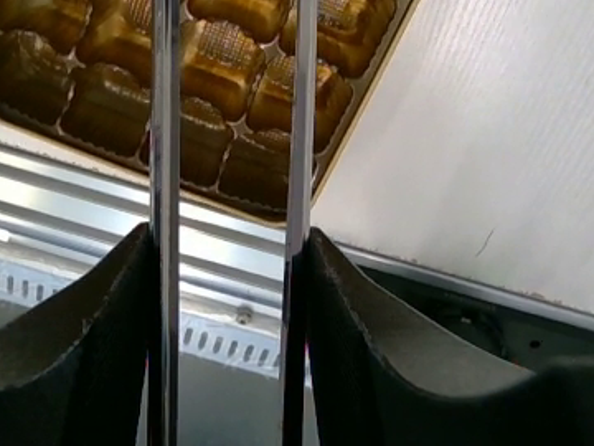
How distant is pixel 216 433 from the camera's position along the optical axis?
1.706 ft

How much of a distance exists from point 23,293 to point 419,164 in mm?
289

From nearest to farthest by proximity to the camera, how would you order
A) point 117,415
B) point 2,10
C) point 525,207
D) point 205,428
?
1. point 117,415
2. point 2,10
3. point 525,207
4. point 205,428

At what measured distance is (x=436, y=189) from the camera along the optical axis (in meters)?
0.38

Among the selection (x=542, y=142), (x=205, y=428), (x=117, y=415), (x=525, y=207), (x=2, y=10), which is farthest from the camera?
(x=205, y=428)

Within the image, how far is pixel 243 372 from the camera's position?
1.561ft

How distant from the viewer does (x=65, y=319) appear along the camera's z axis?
0.09 meters

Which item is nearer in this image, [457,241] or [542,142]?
[542,142]

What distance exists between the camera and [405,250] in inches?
16.06

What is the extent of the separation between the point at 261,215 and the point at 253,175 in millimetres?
21

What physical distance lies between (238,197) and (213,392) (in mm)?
215

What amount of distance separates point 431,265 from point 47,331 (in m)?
0.35

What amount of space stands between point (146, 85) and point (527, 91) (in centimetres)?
19.6

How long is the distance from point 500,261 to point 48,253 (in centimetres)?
29.2

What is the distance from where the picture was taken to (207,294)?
0.44 meters

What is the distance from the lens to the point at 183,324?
453mm

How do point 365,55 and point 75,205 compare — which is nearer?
point 365,55

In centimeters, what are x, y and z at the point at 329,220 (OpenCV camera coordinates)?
(1.9, -0.2, 39.9)

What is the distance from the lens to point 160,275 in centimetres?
13.0

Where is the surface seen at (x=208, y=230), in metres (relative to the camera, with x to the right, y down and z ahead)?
(-0.056, 0.004, 0.409)

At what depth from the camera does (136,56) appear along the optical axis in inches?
11.85

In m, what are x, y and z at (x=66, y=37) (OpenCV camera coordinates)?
(-0.110, -0.089, 0.294)

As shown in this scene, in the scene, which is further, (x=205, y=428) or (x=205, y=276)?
(x=205, y=428)
